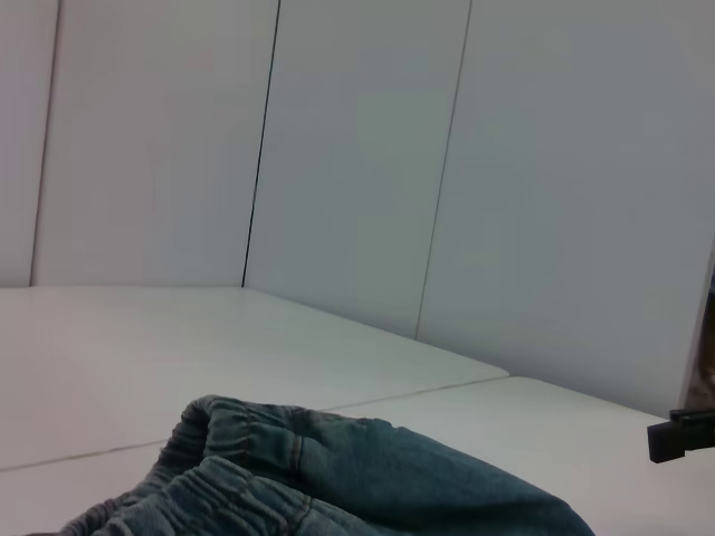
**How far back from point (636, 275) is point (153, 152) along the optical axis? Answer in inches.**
Around 9.5 inches.

